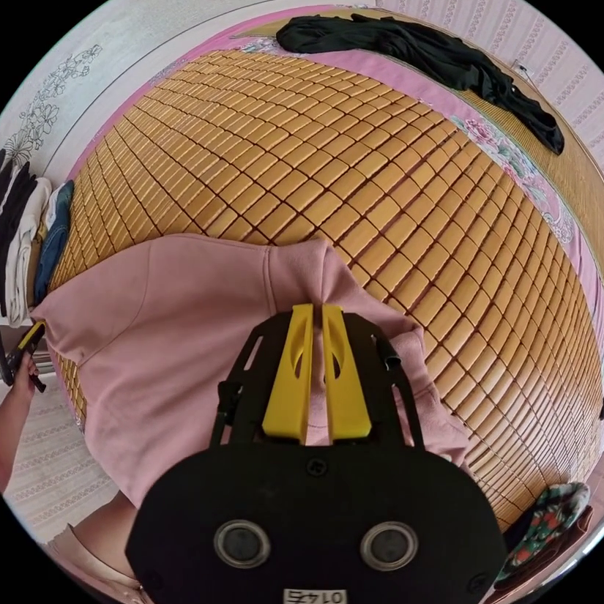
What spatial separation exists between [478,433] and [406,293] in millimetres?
177

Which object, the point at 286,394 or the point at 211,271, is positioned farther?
the point at 211,271

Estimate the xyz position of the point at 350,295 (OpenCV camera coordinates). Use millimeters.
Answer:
(35, -5, 145)

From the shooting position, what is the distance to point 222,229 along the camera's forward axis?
0.612ft

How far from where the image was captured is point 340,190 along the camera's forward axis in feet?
0.569

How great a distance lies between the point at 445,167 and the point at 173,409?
371 mm

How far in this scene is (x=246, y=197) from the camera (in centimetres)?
18.7

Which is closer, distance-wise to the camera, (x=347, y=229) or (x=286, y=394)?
(x=286, y=394)

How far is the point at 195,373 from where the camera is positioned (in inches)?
6.11

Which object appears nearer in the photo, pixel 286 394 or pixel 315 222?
pixel 286 394

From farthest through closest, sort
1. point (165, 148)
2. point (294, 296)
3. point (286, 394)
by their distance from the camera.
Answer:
point (165, 148) > point (294, 296) > point (286, 394)

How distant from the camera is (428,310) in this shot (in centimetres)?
15.5

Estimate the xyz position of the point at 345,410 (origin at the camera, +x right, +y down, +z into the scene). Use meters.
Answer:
(0.014, 0.037, 0.062)

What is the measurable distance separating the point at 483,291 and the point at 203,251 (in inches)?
10.30

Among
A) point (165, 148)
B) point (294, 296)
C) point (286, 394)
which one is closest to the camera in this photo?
point (286, 394)

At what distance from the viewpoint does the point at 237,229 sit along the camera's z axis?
184 mm

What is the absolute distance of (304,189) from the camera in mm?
178

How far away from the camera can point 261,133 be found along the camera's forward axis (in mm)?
193

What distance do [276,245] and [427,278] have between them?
137 mm

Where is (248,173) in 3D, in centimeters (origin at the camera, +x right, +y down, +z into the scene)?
(-5.8, -13.5, 18.9)

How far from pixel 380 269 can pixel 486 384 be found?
0.529 ft

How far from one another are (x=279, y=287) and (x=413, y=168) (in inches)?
7.24

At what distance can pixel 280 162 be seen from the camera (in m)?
0.185
